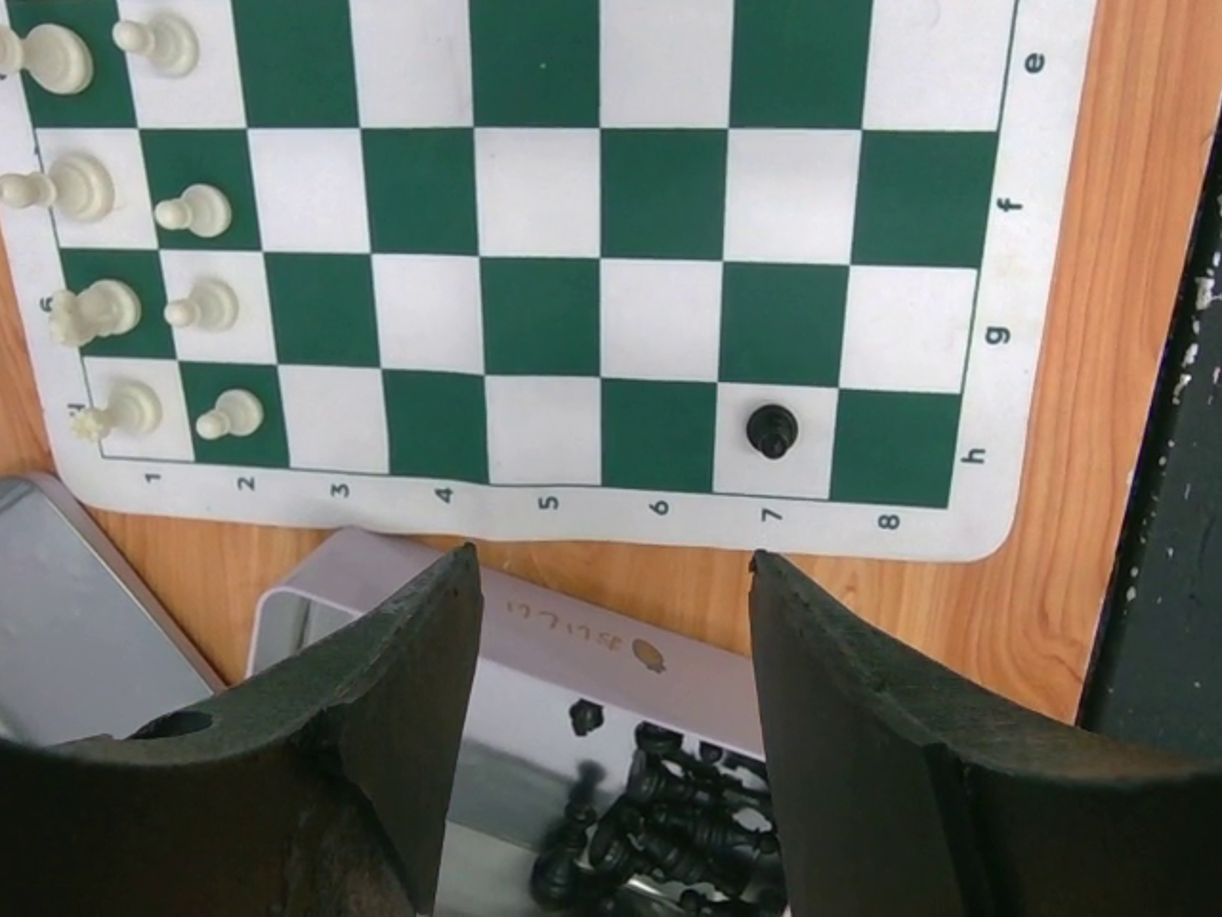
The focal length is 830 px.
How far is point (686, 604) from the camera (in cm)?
28.7
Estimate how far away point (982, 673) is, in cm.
28.0
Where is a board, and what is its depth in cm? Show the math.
Position in the image: (621, 220)
Endpoints: (16, 279), (1051, 279)
Span in pixels = 1051 - 16 = 1035 px
Actual span ≈ 33.4 cm
Depth = focal length * actual span / span in pixels = 830 * 33.4 / 1035 = 26.8 cm
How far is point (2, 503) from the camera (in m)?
0.307
